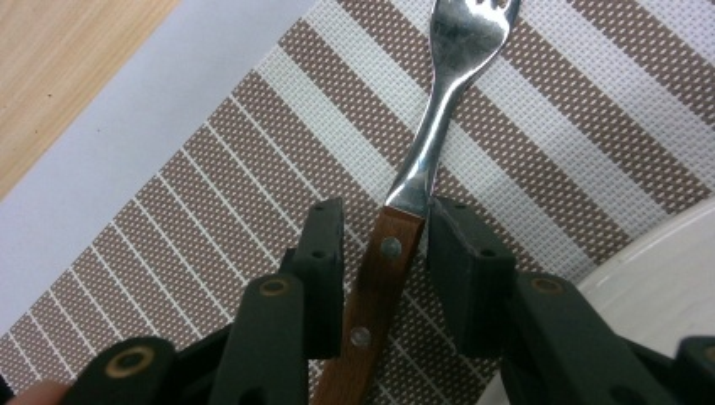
3D dist pixel 471,323 to the fork near 422,161 (m): 0.050
direct distance the striped placemat near 209,169–pixel 567,309 (m): 0.111
the fork near 422,161 distance from lens (m): 0.106
farther item, pixel 567,309 vs the striped placemat near 209,169: striped placemat near 209,169
deeper object, pixel 562,301 vs pixel 255,147: pixel 255,147
